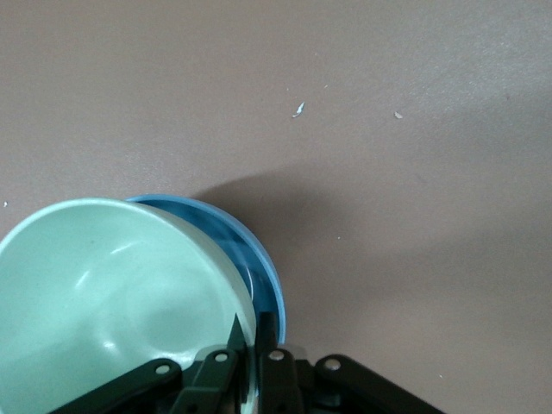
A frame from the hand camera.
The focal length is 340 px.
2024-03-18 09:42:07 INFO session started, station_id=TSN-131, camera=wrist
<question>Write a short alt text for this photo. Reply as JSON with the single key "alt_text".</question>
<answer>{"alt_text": "A black gripper at the rim of a pale green bowl, with a blue bowl partly hidden behind it"}</answer>
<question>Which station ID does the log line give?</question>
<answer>TSN-131</answer>
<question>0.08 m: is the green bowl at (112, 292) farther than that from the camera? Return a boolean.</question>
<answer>True</answer>
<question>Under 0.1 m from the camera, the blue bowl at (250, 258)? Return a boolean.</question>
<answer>False</answer>
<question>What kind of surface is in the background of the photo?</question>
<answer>A plain brownish-grey surface</answer>
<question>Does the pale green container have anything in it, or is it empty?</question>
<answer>It looks empty, with only light reflections showing on the inside.</answer>
